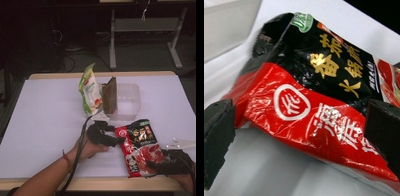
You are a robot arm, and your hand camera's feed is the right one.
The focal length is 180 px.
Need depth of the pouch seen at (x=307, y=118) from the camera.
10.2 centimeters
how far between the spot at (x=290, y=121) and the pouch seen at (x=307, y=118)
1.1 centimeters
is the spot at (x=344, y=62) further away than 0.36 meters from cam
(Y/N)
N
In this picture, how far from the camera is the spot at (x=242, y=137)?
11.9 centimeters
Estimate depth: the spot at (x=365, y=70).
16.7 centimeters
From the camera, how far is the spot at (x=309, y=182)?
12.4 centimeters
